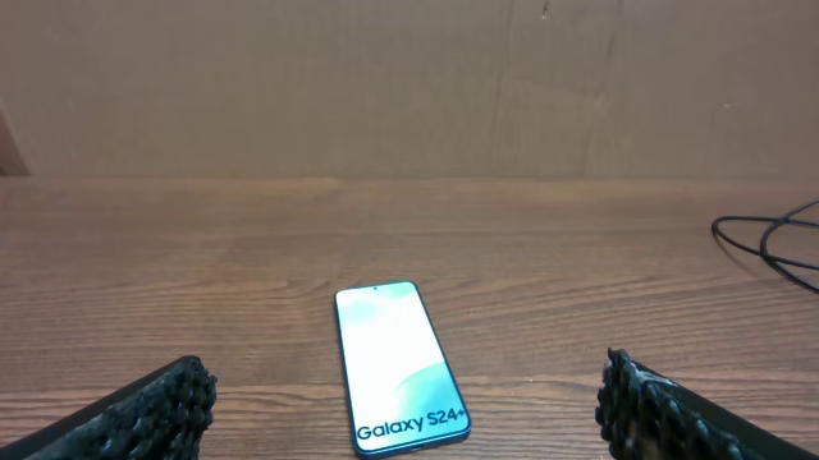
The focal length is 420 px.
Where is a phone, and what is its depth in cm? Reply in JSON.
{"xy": [407, 408], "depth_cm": 27.2}
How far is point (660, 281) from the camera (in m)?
0.415
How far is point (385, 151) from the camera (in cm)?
60.8
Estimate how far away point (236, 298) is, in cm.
37.7
